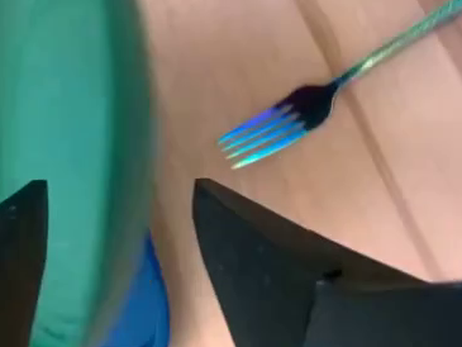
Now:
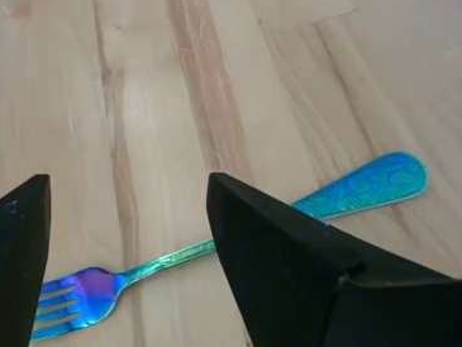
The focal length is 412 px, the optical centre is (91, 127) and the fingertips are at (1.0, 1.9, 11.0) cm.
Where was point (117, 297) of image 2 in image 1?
[333, 102]
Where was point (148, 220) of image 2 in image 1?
[344, 31]
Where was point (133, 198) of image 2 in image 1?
[323, 16]
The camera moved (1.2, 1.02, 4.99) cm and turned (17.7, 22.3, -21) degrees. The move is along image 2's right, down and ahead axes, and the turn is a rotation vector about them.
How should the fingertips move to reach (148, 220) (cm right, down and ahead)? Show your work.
Match in image 1: (344, 31)
Lens distortion: small
Corrected for the turn = (344, 31) rotated by (-17.7, -22.3, 21) degrees = (154, 220)
Disparity in x = 154 - 148 = 6 px, too small to triangulate
Estimated depth ~ 20.2 cm
Right of the camera = (x - centre x) * depth / focal length = (148 - 91) * 20.2 / 412 = 2.8 cm
Down from the camera = (y - centre y) * depth / focal length = (220 - 127) * 20.2 / 412 = 4.6 cm
Offset = (right, down, depth) - fingertips = (2.8, 4.6, 20.2) - (1.0, 1.9, 11.0) = (1.8, 2.7, 9.2) cm
Between the fingers? no
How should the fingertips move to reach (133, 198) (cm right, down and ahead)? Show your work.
Match in image 1: (323, 16)
Lens distortion: small
Corrected for the turn = (323, 16) rotated by (-17.7, -22.3, 21) degrees = (142, 201)
Disparity in x = 142 - 133 = 9 px, too small to triangulate
Estimated depth ~ 21.0 cm
Right of the camera = (x - centre x) * depth / focal length = (133 - 91) * 21.0 / 412 = 2.1 cm
Down from the camera = (y - centre y) * depth / focal length = (198 - 127) * 21.0 / 412 = 3.6 cm
Offset = (right, down, depth) - fingertips = (2.1, 3.6, 21.0) - (1.0, 1.9, 11.0) = (1.1, 1.7, 10.0) cm
Between the fingers? no
